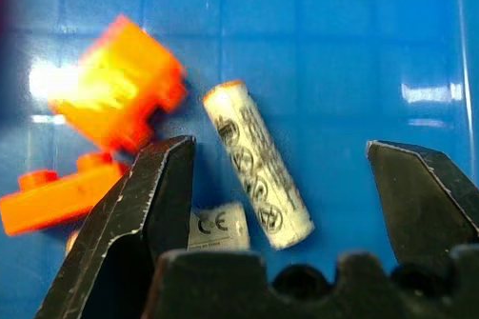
If the small orange plastic building brick at column 48, row 201 tows the white battery at column 281, row 210 behind it, which way is the pair heading in the image, right or left?
=> Left
Between the small orange plastic building brick at column 48, row 201 and the image centre, which has the smaller pixel x-coordinate, the centre or the object?
=> The object
